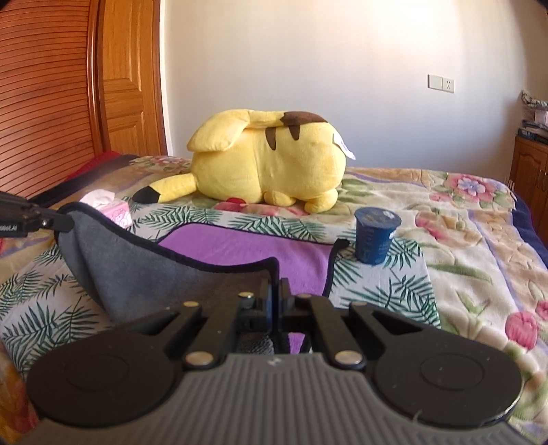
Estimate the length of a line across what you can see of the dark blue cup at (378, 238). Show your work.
Real size ~ 8.1 cm
Edges: (378, 207), (378, 264)
Apparent size = 264 - 207 = 57 px
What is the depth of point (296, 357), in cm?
5.7
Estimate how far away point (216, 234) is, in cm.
41.6
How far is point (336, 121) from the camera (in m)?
1.38
